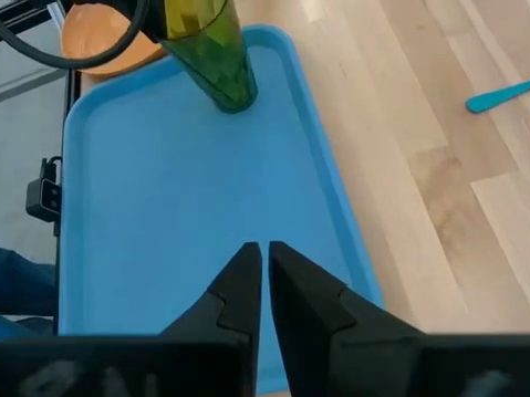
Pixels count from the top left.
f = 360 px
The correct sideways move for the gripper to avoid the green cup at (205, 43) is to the right.
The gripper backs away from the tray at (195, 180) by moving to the right.
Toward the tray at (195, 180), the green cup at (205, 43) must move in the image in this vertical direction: down.
